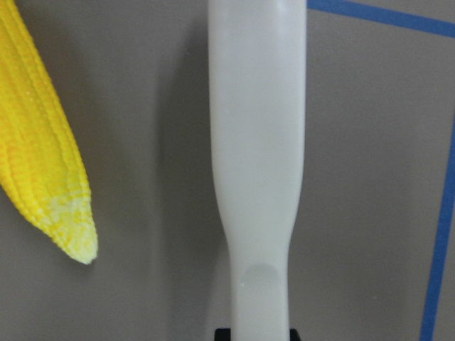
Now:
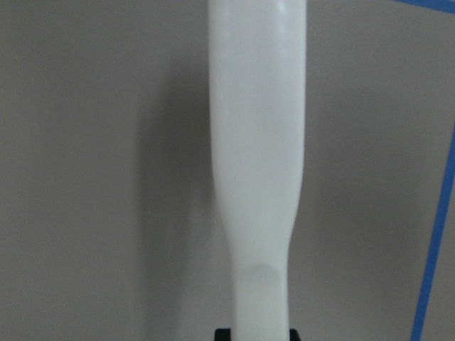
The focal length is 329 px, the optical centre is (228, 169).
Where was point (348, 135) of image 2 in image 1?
[312, 178]
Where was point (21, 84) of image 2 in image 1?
out of view
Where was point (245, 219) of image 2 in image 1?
moved
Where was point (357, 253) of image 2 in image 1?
[328, 323]
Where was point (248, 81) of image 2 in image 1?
moved
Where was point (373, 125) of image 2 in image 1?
[343, 166]
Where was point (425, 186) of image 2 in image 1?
[410, 239]
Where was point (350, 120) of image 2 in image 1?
[315, 160]
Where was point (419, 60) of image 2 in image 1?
[397, 88]
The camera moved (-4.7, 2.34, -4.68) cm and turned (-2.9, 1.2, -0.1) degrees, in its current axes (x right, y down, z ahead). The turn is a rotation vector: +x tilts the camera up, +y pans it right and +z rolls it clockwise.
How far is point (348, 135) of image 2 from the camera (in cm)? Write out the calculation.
Match in image 1: (312, 178)
Lens distortion: small
Without the rotation = (312, 178) rotated by (2.9, -1.2, 0.1) degrees = (305, 161)
Parallax in x = 305 - 348 = -43 px
Pixels from centre = 305 - 228 = 77 px
Depth = (focal length * move right - pixels from centre * move ahead) / parallax = (329 * (-4.7) - 77 * (-4.68)) / (-43) = (-1546.3 - (-360.36)) / (-43) = -1185.94 / (-43) = 27.6 cm
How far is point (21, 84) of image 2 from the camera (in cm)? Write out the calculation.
Match in image 1: out of view, so can't triangulate
Depth ≈ 24.0 cm
